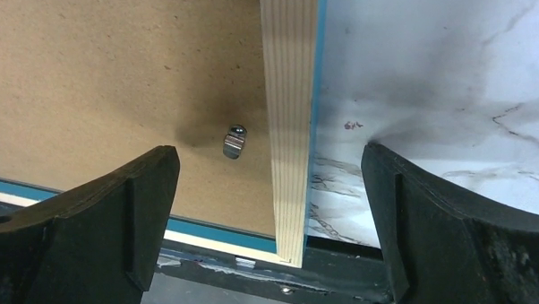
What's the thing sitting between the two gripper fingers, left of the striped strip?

It's a small, shiny metal piece that looks like a screw or pin.

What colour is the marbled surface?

It's white with some darker veins.

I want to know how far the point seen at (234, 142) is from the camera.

Roughly 6.0 inches from the viewpoint.

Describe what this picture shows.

Two black gripper fingers are over a brown board with a small metal piece on it, next to a pale ridged strip with a blue edge and a white marbled surface.

